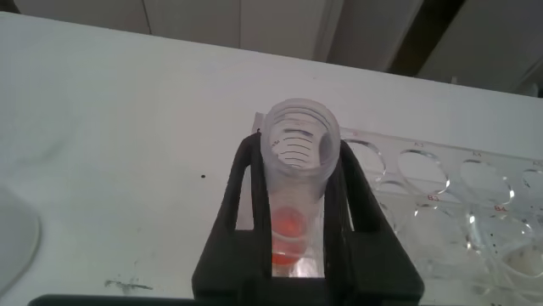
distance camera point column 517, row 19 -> Somewhere near 1050 mm.
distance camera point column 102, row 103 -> Somewhere near 243 mm.
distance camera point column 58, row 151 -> Somewhere near 211 mm.
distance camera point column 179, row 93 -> Somewhere near 260 mm.
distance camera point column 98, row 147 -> Somewhere near 217 mm.
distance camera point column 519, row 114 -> Somewhere near 306 mm.
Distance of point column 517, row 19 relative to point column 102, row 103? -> Looks like 1445 mm.
